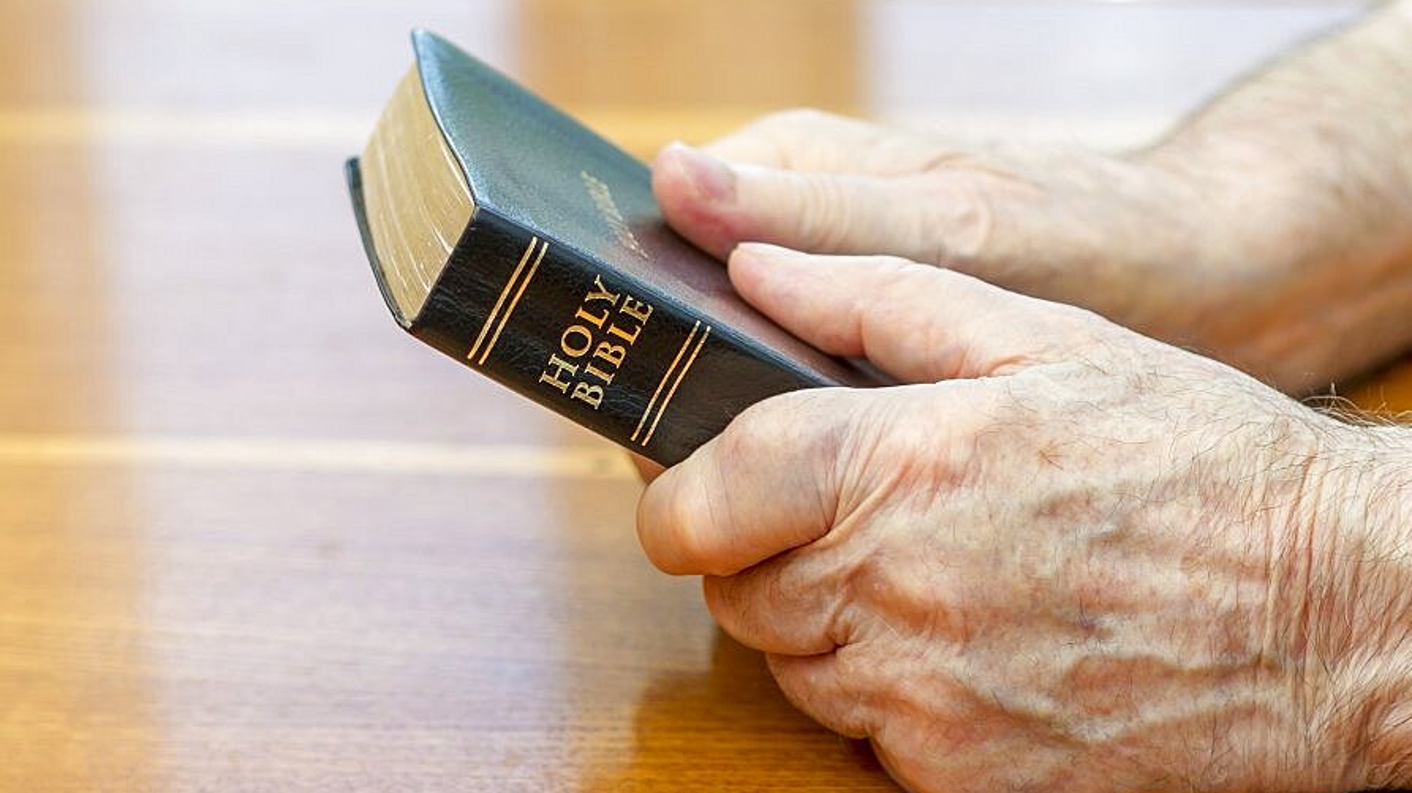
Prompt: How far away does the holy bible book sit from the point where this was shot? Answer in mm. Digits only.
Response: 496

